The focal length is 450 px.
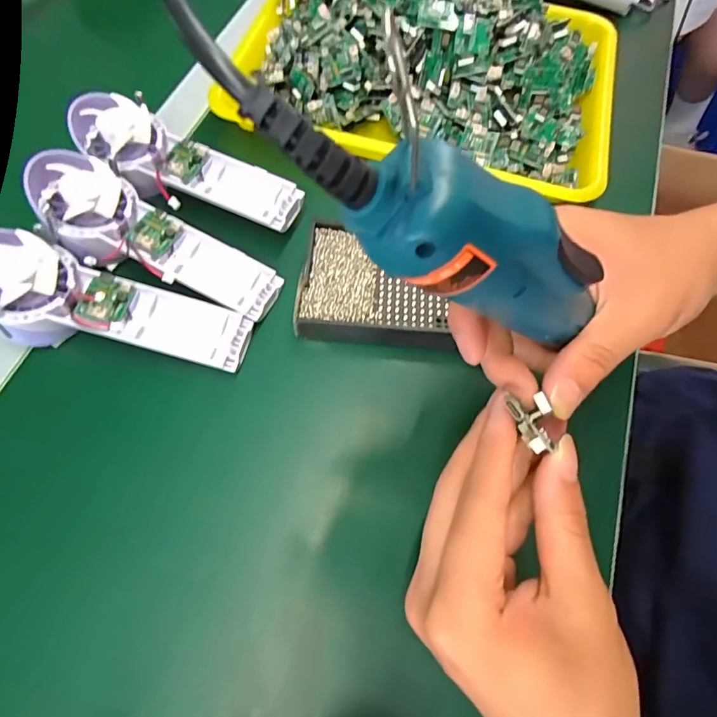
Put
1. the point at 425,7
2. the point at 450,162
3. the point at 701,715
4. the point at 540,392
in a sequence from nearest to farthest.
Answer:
the point at 450,162 < the point at 540,392 < the point at 701,715 < the point at 425,7

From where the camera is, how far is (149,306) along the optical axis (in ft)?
1.007

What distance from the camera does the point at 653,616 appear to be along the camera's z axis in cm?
32.3

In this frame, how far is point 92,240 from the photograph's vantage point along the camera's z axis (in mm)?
307

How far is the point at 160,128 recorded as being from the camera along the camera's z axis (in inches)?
13.91

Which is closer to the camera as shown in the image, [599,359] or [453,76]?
[599,359]

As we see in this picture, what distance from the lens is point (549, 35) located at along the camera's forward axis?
0.391 m

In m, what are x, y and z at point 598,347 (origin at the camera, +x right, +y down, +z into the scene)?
(0.101, -0.005, 0.191)

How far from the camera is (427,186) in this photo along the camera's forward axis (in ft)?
0.369

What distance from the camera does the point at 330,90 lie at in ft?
1.250

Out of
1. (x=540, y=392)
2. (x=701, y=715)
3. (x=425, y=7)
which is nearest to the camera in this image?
(x=540, y=392)

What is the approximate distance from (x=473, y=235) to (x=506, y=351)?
3.63 inches

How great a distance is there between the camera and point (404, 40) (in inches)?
15.27

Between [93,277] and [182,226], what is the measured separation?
6.9 cm

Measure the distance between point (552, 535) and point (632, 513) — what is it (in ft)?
0.827

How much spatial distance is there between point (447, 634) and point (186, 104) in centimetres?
53.5

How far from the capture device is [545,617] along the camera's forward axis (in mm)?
163

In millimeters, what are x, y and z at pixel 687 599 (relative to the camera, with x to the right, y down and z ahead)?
(214, 157, 295)

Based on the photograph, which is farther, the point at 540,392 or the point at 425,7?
the point at 425,7

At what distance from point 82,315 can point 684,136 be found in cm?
154.1

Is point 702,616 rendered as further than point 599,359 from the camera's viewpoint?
Yes

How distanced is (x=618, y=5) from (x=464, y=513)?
0.592 m

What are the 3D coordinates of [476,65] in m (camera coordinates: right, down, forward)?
(0.096, -0.238, 0.367)
